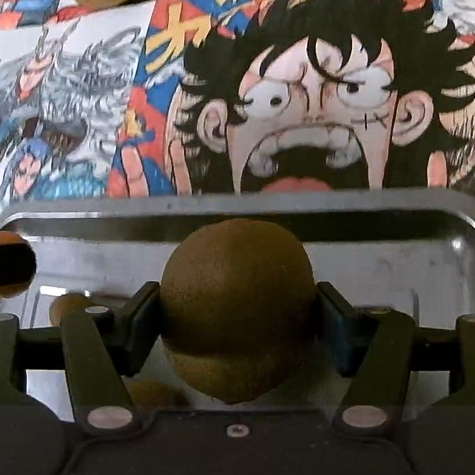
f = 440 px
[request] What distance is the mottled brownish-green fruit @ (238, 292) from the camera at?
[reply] Approximately 116 millimeters.
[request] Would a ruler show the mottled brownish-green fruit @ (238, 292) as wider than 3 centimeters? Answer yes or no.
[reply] Yes.
